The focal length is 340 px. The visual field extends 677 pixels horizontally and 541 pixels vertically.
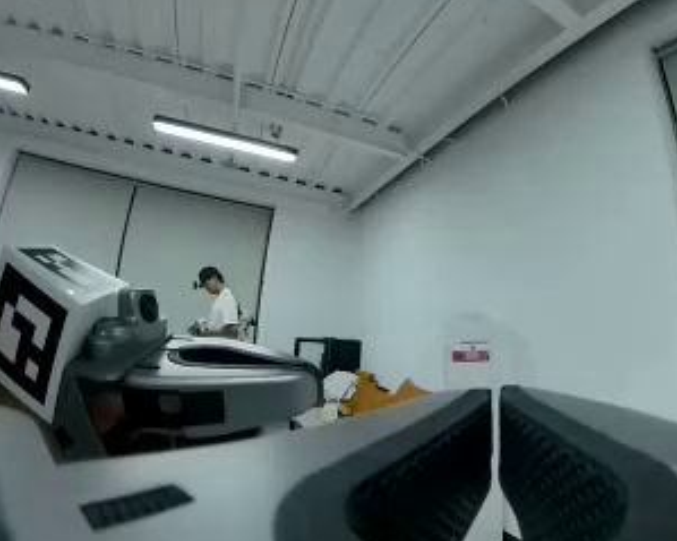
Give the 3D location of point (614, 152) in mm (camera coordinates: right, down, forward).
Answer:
(1121, -493, 1050)

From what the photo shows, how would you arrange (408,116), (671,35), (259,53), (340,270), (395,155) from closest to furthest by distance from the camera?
(671,35) → (259,53) → (408,116) → (395,155) → (340,270)

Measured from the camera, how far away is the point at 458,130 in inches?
94.90

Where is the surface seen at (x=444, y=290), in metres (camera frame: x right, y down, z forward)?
(0.722, 0.154, 2.335)

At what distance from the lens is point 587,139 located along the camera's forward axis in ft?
3.931

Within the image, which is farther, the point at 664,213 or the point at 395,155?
the point at 395,155

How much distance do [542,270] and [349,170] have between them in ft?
9.465

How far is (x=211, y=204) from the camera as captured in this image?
14.991ft

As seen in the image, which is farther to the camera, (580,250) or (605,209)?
(580,250)

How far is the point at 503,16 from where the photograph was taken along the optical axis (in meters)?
1.389

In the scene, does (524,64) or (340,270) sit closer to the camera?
(524,64)

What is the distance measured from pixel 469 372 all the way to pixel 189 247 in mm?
3845

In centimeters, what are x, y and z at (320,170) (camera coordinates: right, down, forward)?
(-24.9, -114.9, 409.1)

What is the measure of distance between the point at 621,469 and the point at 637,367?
136.7 centimetres

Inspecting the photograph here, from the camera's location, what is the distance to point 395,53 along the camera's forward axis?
6.319 feet

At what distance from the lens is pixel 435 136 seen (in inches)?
97.16

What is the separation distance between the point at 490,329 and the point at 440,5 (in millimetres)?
1766

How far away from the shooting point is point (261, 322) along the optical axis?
4399 mm

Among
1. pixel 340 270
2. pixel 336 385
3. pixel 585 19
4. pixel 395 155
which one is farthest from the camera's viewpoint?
pixel 340 270

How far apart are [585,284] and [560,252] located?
215mm

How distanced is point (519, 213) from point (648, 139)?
0.813 meters

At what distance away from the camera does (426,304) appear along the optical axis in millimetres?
2575

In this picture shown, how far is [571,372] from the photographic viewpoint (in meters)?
1.223
